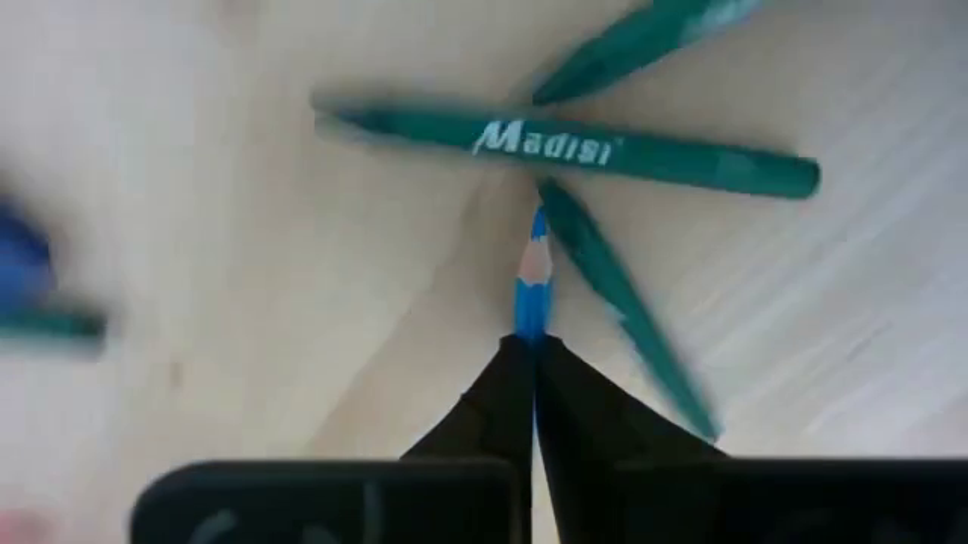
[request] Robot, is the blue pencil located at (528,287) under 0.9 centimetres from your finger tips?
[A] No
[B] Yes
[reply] [A]
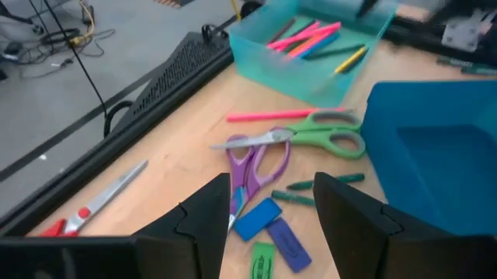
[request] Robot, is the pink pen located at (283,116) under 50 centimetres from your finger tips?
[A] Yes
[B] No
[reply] [A]
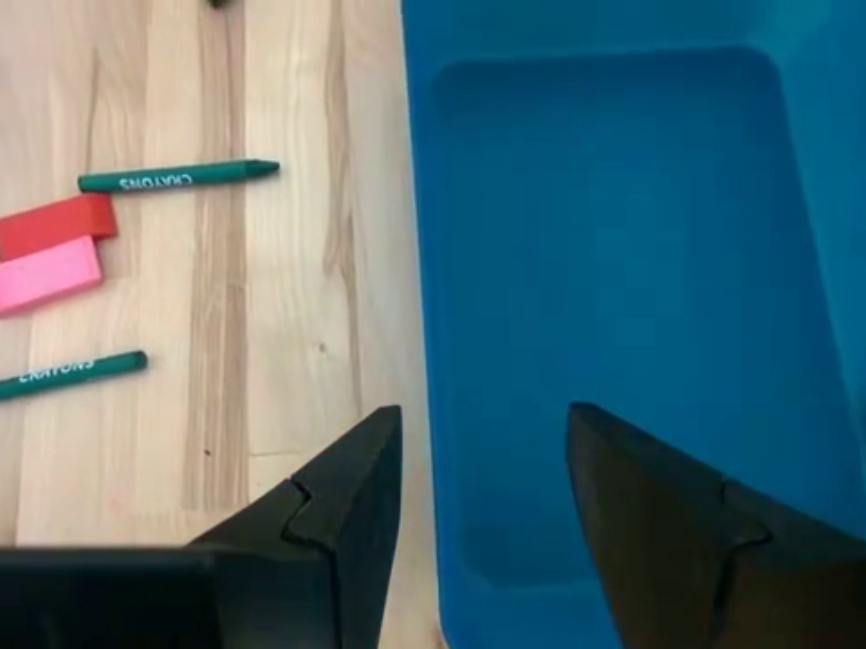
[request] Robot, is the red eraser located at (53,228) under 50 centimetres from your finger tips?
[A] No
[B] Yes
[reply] [B]
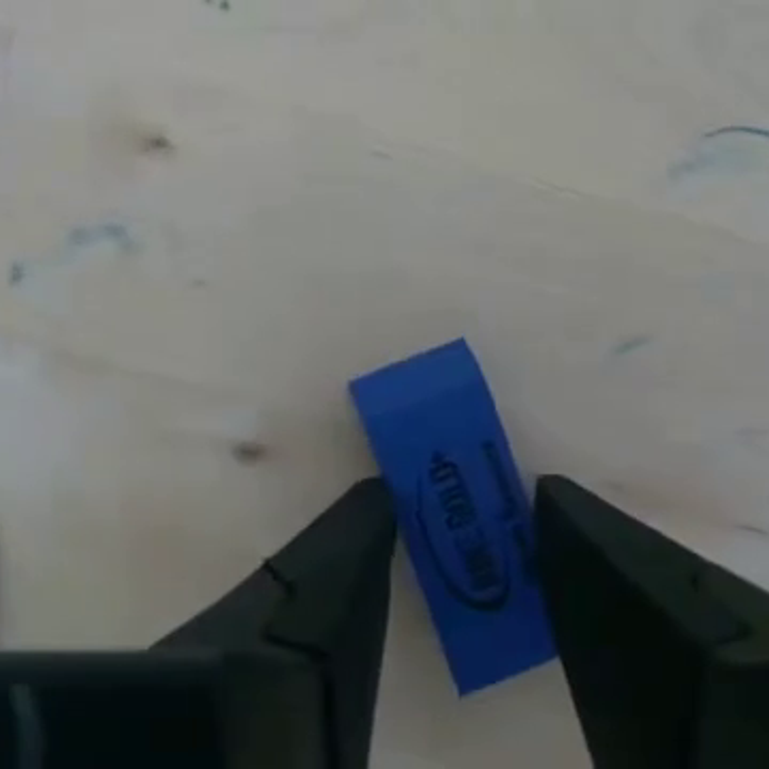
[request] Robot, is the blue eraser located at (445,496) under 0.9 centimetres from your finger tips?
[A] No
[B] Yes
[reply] [A]
